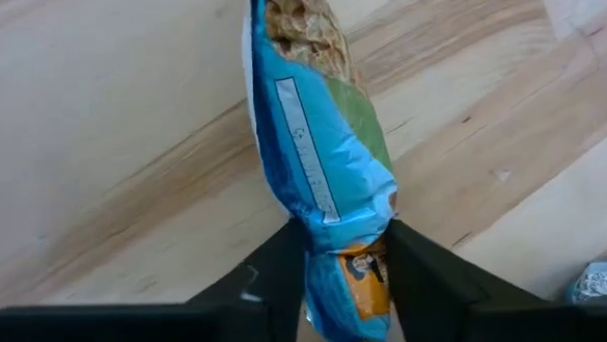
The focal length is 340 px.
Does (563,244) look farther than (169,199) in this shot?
Yes

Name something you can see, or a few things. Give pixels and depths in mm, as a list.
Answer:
- light blue granola bar [322, 161]: 76 mm

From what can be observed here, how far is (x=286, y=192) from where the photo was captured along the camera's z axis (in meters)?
0.081

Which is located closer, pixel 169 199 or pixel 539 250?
pixel 169 199

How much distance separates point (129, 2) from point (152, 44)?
0.43 inches

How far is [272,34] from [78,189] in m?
0.069

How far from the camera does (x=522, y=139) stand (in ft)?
0.357

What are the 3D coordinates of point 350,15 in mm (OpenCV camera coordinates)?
(13, -44, 95)

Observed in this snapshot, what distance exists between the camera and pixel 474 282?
6.4cm

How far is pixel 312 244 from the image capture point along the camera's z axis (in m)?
0.084

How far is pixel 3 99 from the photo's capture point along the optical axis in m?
0.087

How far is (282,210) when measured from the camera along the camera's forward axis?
0.335 ft

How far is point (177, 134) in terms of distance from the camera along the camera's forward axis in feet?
0.309

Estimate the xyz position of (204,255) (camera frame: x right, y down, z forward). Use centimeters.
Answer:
(-3.0, 2.5, 10.1)

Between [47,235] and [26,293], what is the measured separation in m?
0.019

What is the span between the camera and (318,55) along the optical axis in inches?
2.84

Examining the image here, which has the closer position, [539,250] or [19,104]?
[19,104]

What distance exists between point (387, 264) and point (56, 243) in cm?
9.3
